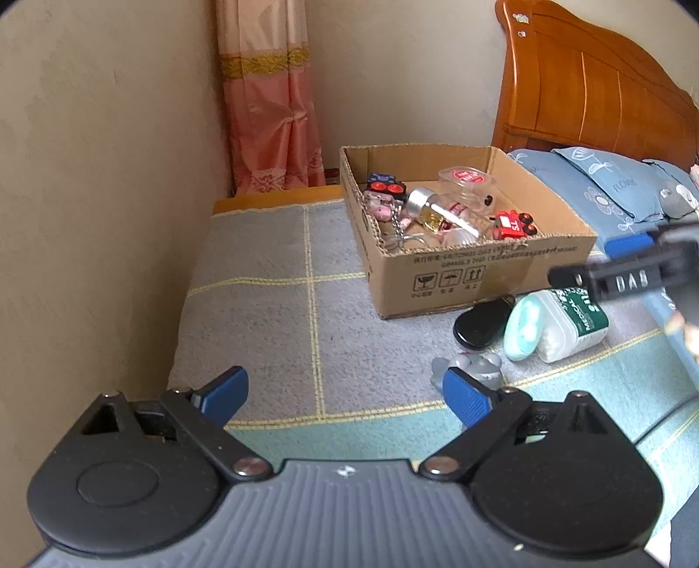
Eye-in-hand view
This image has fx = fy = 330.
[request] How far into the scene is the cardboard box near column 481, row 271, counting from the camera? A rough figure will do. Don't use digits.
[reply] two hundred seventy-five millimetres
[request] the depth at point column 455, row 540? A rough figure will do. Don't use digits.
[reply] forty millimetres
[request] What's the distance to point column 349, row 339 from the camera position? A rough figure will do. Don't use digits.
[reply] two hundred eighty-four millimetres
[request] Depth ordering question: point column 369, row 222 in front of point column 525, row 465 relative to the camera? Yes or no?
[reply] no
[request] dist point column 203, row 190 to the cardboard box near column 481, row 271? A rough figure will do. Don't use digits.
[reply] five hundred forty-three millimetres
